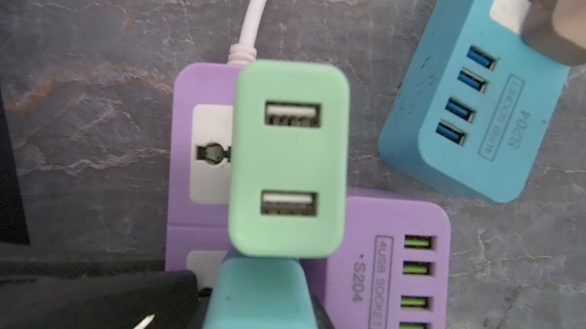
Input: A gripper starting at the camera moves straight at a fixed speed. Which of the plug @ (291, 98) or the blue power strip @ (462, 136) takes less time to reach?
Output: the plug
Input: If the purple socket strip @ (360, 284) were moved halfway toward the blue power strip @ (462, 136), would it then be left of the blue power strip @ (462, 136) in the camera's view?
Output: yes
Input: If the image were rotated by 180 degrees, would the plug lie to the left or right of the blue power strip @ (462, 136)?
Output: right
Input: Pushing a blind up over this picture from the bottom, which disappears first: the purple socket strip @ (360, 284) or the plug?
Output: the purple socket strip
Input: Switching sharp focus from the plug to the purple socket strip @ (360, 284), should the focus distance move nearer or farther?
Output: farther
